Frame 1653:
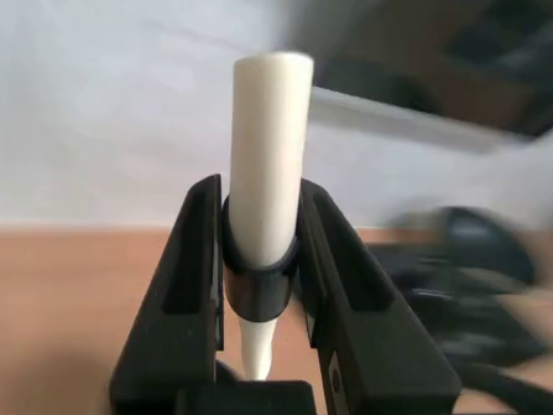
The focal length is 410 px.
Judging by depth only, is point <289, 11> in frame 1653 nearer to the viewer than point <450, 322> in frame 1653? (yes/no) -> Yes
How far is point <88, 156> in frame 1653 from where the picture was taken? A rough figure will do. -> Approximately 71 centimetres
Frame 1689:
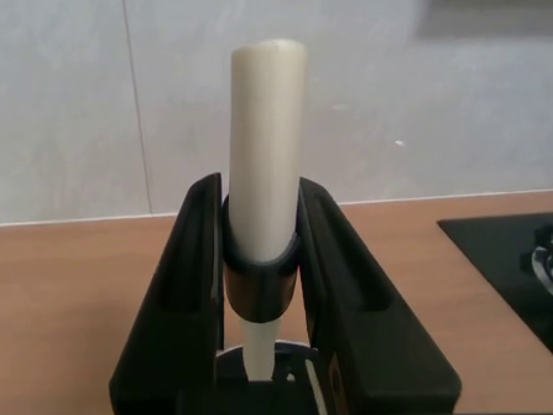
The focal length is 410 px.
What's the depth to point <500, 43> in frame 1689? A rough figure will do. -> Approximately 72 centimetres
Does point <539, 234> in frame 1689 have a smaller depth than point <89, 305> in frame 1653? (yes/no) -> No
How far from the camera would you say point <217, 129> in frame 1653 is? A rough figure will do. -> Approximately 78 centimetres
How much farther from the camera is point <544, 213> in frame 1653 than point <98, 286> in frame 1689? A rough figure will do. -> 97 centimetres
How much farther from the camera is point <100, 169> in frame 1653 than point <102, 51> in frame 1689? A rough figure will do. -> 17 centimetres
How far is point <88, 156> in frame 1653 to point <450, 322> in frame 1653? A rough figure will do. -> Approximately 92 centimetres
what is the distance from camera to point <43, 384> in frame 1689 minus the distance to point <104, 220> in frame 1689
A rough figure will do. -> Approximately -26 centimetres
